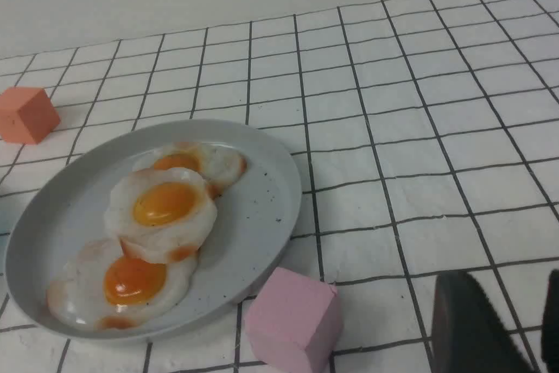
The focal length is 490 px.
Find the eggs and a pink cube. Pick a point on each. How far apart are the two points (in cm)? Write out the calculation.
Eggs: pixel (163, 208), depth ≈ 31.3 cm
Pink cube: pixel (293, 319), depth ≈ 22.7 cm
Offset across the image ≈ 9.8 cm
Depth offset = 31.3 - 22.7 = 8.6 cm
Straight-line distance = √(offset across the image² + depth offset²) = √(9.8² + 8.6²) = 13.0 cm
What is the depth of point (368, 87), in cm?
41.8
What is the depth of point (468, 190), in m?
0.315
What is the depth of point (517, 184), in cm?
31.3
